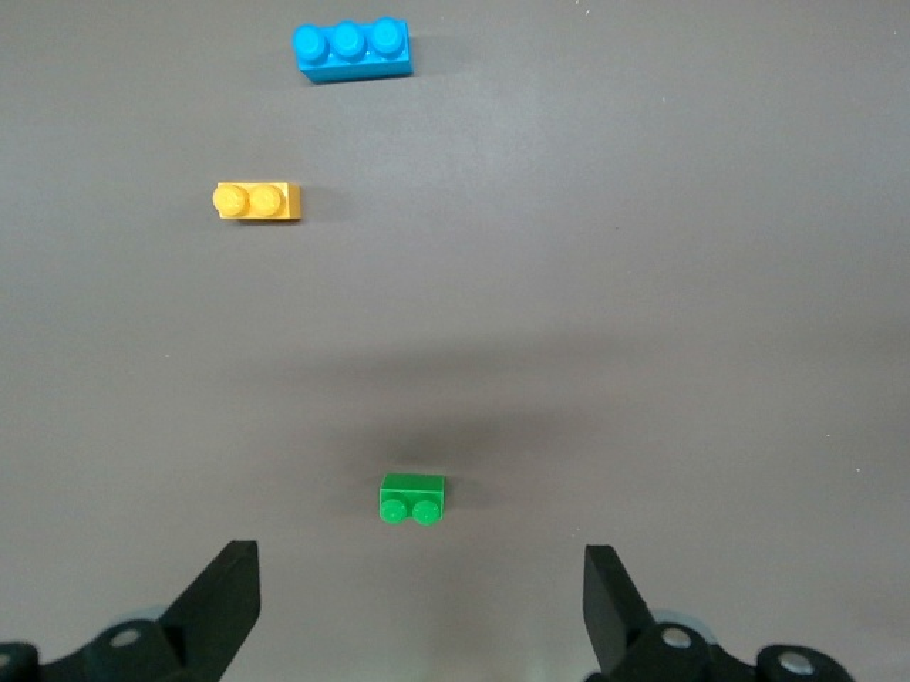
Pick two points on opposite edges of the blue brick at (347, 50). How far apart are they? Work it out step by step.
Actual span ~ 9.3 cm
Edge pixels: (295, 55), (409, 45)
Span in the image = sqrt((409 - 295)**2 + (55 - 45)**2) = 114 px
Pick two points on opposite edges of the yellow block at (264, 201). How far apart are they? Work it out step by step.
Actual span ~ 7.3 cm
Edge pixels: (213, 201), (300, 201)
Span in the image = 300 - 213 = 87 px
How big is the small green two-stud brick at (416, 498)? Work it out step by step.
Actual span ~ 6.1 cm
Edge pixels: (380, 497), (442, 500)
Span in the image = sqrt((442 - 380)**2 + (500 - 497)**2) = 62 px
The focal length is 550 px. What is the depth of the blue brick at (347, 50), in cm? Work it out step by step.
Depth = focal length * actual span / span in the image = 550 * 9.3 / 114 = 44.9 cm
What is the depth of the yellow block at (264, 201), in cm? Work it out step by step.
Depth = focal length * actual span / span in the image = 550 * 7.3 / 87 = 46.1 cm
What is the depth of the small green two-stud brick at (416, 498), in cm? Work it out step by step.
Depth = focal length * actual span / span in the image = 550 * 6.1 / 62 = 54.1 cm
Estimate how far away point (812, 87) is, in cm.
49.6
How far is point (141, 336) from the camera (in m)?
0.55
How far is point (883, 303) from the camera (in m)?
0.54
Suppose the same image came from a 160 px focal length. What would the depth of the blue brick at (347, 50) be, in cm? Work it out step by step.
Depth = focal length * actual span / span in the image = 160 * 9.3 / 114 = 13.1 cm
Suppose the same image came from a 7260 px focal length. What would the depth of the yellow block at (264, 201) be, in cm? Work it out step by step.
Depth = focal length * actual span / span in the image = 7260 * 7.3 / 87 = 609.2 cm
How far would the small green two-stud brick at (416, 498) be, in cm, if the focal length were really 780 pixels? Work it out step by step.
Depth = focal length * actual span / span in the image = 780 * 6.1 / 62 = 76.7 cm
